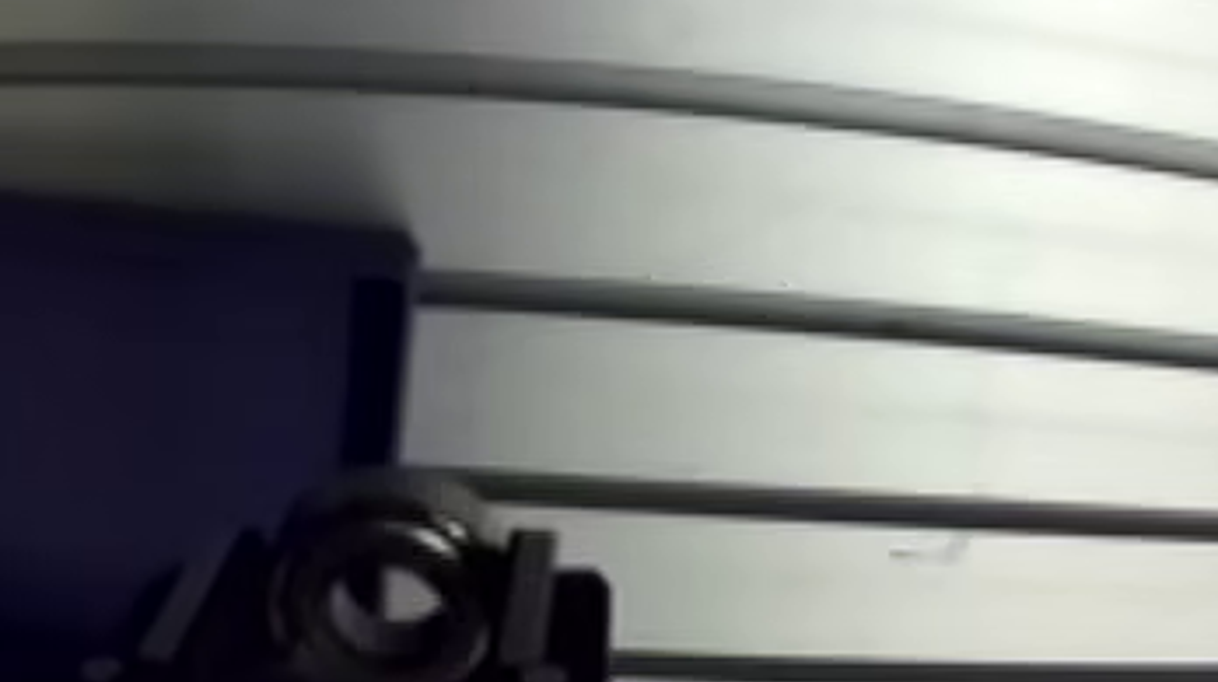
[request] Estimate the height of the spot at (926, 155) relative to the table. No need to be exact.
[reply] 0 cm
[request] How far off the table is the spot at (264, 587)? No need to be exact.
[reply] 15 cm
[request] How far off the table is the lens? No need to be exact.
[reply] 30 cm
